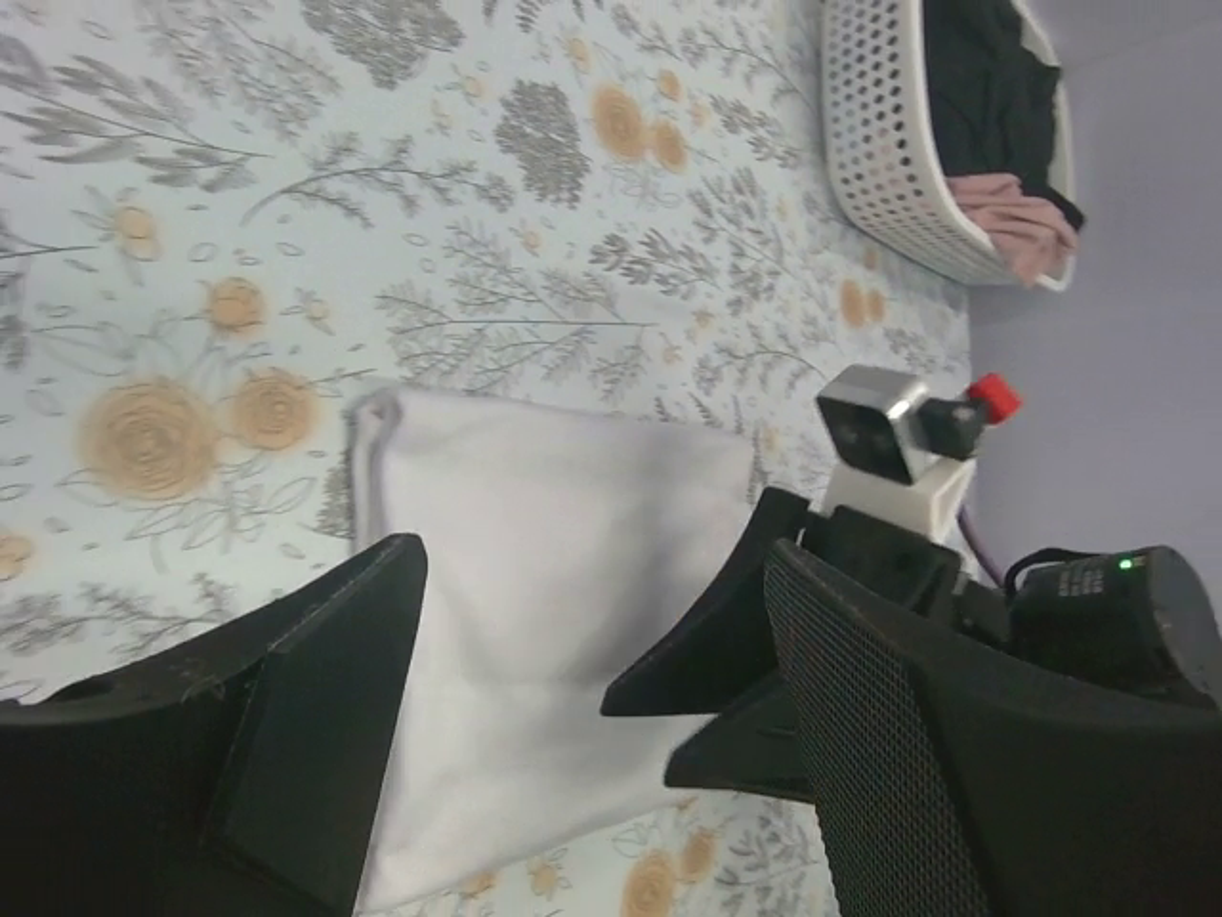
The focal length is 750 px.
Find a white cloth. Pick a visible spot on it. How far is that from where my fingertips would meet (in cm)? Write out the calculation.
Where the fingertips would meet: pixel (589, 556), depth ≈ 14.9 cm
White cloth: pixel (575, 530), depth ≈ 36.9 cm
Forward = object depth − fingertip depth = 36.9 − 14.9 = 22.0 cm
Right of the fingertips ≈ -0.9 cm
Down from the fingertips ≈ 1.4 cm
Total distance = √(forward² + right² + down²) = √(22.0² + (-0.9)² + 1.4²) = 22.1 cm
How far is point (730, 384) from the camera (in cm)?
46.4
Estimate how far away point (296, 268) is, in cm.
27.9
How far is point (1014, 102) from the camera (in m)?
0.567
